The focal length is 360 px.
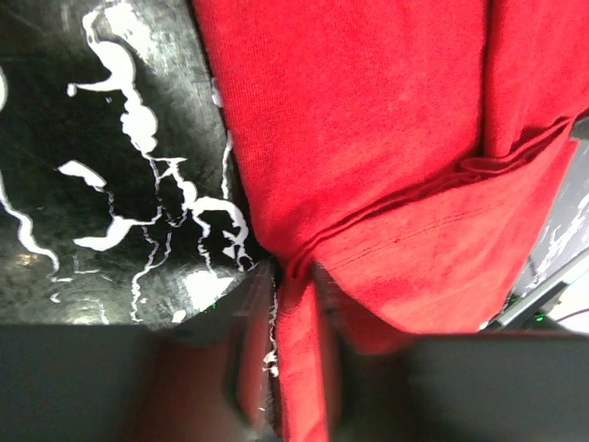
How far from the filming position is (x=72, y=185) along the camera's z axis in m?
0.094

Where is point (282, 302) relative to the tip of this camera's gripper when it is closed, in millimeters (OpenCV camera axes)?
(-4, 15, 7)

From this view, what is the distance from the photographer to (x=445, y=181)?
17.2cm

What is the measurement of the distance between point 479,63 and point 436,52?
0.032 m

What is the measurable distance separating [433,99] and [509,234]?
0.502ft

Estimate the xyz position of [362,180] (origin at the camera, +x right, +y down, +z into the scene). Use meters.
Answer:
(0.026, -0.017, 0.141)

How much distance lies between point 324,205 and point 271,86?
0.049 metres

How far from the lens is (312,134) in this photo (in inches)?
4.71

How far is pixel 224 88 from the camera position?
0.102m

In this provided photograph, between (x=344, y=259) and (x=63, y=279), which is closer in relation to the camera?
(x=63, y=279)

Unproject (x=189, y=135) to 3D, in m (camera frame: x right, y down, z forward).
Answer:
(-0.031, -0.026, 0.105)

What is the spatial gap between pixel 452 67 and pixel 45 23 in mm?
135

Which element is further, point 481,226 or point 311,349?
point 481,226

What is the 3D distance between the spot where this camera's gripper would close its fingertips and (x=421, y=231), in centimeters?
7.1

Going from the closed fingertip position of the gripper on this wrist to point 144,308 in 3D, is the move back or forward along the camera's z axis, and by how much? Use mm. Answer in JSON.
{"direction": "back", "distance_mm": 21}

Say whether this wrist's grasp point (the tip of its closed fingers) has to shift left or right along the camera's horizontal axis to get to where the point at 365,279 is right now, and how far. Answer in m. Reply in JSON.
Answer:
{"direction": "right", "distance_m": 0.036}

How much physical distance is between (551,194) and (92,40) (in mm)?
300

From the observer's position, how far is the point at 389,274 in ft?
0.600

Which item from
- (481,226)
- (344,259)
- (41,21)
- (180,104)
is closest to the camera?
(41,21)

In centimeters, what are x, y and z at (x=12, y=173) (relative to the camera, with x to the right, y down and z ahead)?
(-6.8, -1.2, 8.6)

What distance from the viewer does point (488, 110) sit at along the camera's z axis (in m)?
0.166

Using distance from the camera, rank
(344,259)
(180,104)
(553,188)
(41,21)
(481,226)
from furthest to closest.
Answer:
(553,188) > (481,226) > (344,259) > (180,104) > (41,21)

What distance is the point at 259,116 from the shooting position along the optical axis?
0.109 m

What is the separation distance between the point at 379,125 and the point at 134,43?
0.279 feet

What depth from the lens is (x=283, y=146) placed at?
11.7 centimetres

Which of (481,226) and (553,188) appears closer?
(481,226)

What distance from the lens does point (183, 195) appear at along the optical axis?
0.114 meters
